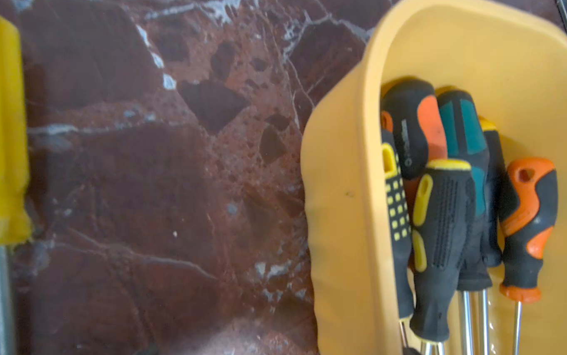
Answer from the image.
**Quick one: point (107, 277) nearer the lens than point (494, 254)?
A. No
B. Yes**
B

**Point (147, 118) — depth?
A. 11.9 centimeters
B. 43.2 centimeters
C. 22.7 centimeters
D. 6.3 centimeters**
A

**Could you figure out which of point (303, 175) and point (536, 149) is farther away?
A. point (303, 175)
B. point (536, 149)**
B

**How far is point (536, 149) to point (147, 118)?
A. 12.0 centimeters
B. 6.6 centimeters
C. 3.6 centimeters
D. 21.8 centimeters**
D

**For this image, determine the depth of point (252, 13).
A. 10.5 centimeters
B. 14.9 centimeters
C. 7.4 centimeters**
B

**For this image, is point (283, 319) less than 30 centimeters away from the camera?
A. No
B. Yes**
B

